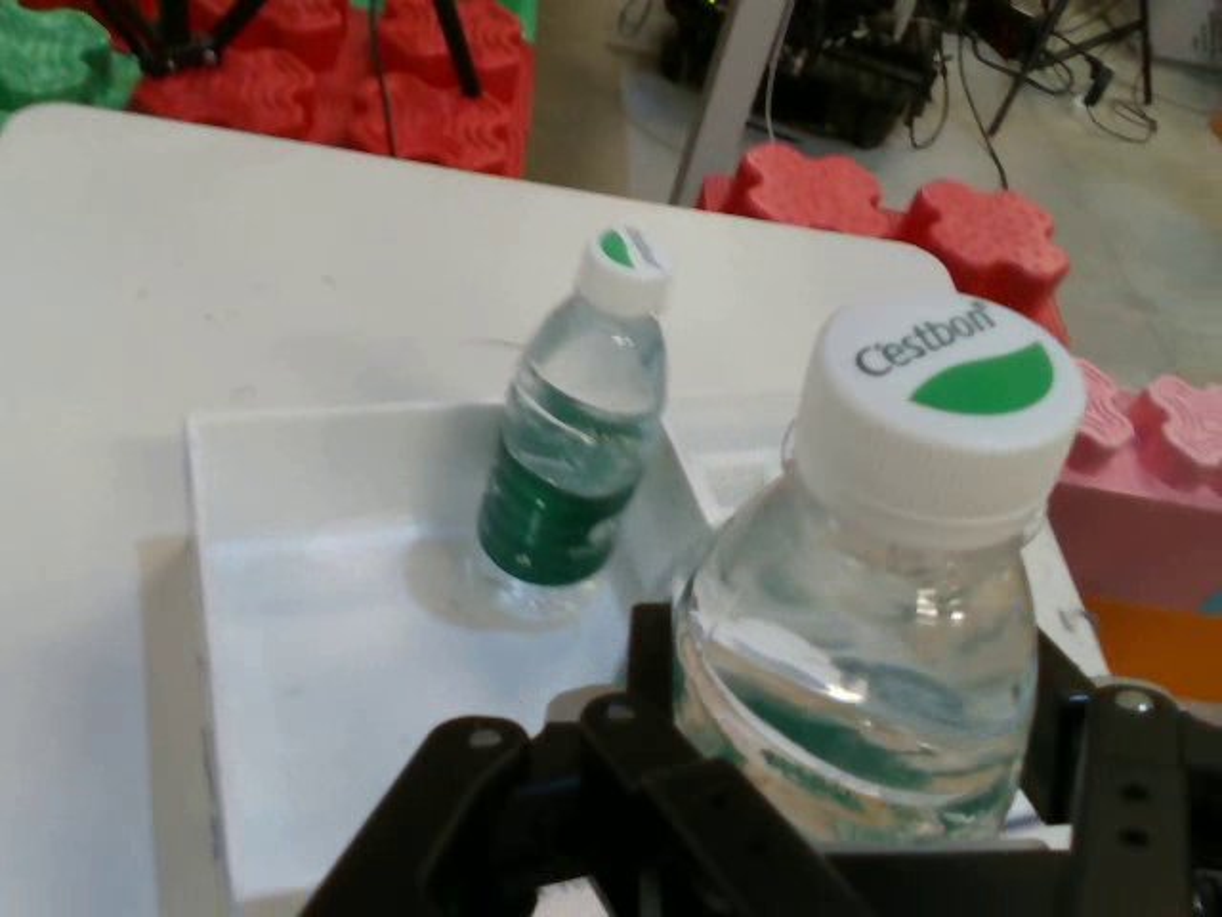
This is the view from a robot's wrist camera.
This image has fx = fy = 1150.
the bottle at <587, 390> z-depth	40.4 centimeters
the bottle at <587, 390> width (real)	5.7 centimeters
